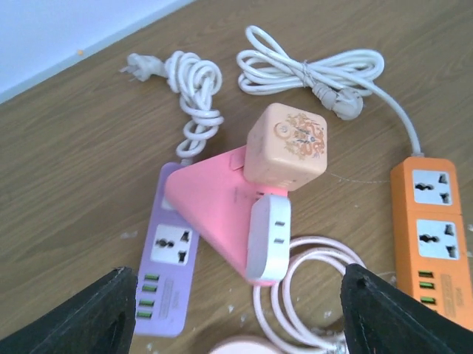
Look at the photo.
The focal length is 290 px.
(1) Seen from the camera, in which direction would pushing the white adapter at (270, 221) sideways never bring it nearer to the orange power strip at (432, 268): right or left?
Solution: left
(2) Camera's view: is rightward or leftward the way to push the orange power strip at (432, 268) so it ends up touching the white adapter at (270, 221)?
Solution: leftward
